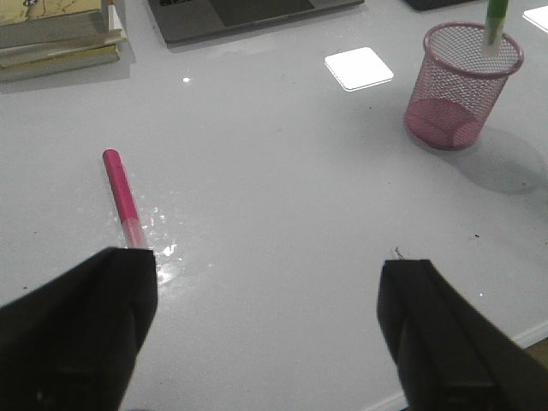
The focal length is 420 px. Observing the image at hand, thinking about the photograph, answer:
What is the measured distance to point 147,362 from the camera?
31.0cm

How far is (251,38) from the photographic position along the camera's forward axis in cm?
58.0

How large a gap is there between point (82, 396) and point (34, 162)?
16.86 inches

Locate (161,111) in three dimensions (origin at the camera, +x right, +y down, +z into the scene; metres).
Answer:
(-0.131, -0.086, 0.485)

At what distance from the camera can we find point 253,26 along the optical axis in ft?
1.95

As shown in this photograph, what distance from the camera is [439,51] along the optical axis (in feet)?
1.42

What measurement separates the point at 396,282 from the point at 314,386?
23.4 centimetres

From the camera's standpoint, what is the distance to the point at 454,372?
0.234ft

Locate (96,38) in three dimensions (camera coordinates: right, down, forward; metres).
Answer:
(-0.220, -0.183, 0.522)

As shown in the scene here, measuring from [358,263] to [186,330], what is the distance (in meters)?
0.15

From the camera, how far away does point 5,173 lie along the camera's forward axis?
426 millimetres

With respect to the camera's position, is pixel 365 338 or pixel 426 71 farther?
pixel 426 71

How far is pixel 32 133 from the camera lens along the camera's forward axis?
46.3cm

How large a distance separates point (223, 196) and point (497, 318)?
0.837ft

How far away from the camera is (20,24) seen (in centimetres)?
48.6

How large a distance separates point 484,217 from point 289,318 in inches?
8.10

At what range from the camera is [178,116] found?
1.575 ft

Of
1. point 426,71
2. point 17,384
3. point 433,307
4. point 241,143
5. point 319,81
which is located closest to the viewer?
point 17,384

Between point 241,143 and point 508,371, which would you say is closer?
point 508,371

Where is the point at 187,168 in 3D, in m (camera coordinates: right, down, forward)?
(-0.090, -0.019, 0.430)

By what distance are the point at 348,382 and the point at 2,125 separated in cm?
44.5

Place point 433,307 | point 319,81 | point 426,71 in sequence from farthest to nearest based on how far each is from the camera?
point 319,81 > point 426,71 > point 433,307

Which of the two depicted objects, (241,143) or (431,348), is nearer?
(431,348)
